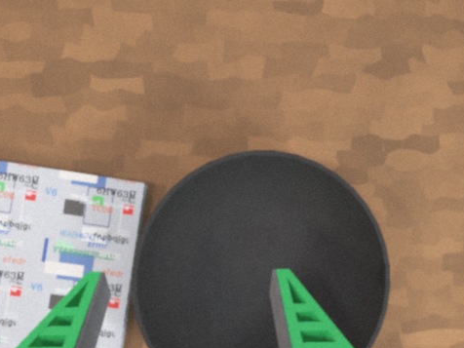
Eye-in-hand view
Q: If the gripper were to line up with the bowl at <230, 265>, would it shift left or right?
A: right
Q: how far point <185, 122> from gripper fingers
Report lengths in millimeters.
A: 149 millimeters
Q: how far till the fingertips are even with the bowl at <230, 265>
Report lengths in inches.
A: 3.3 inches
